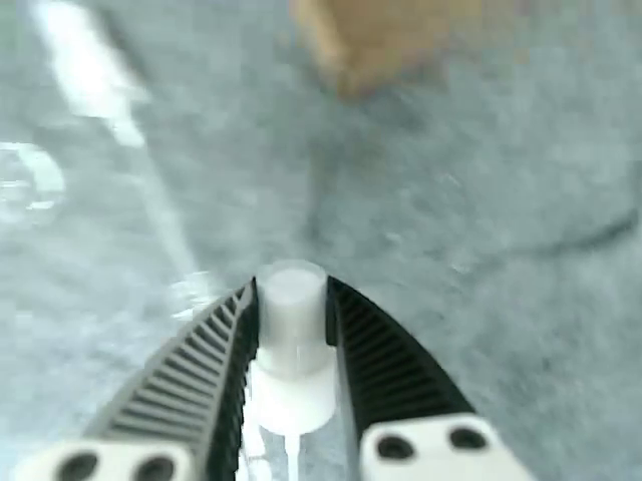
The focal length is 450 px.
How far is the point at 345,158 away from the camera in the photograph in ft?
0.56

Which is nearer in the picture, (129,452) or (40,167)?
(129,452)

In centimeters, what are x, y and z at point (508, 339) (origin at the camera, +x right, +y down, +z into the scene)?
(7.4, 3.7, 17.7)

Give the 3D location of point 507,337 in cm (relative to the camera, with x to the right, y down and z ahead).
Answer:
(7.3, 3.6, 17.7)

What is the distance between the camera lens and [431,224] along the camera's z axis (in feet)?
0.57

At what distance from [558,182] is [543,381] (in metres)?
0.08

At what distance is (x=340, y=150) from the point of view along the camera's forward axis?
0.17 meters

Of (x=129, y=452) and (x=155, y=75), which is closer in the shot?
(x=129, y=452)

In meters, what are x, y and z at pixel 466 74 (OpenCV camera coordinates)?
(0.052, -0.060, 0.161)

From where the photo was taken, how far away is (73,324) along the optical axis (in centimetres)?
19.5

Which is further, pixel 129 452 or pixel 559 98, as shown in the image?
pixel 559 98

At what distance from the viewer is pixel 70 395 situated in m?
0.20

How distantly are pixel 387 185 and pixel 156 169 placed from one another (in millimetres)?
90

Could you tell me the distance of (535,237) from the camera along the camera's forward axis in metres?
0.17

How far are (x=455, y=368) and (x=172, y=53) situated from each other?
16.3 cm

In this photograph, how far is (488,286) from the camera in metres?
0.17

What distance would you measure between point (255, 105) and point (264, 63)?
0.050 feet

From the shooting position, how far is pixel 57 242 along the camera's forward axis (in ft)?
0.62

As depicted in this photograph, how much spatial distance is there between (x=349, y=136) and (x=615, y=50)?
0.307ft

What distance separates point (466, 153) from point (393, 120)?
1.15 inches

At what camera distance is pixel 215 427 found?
0.274 feet
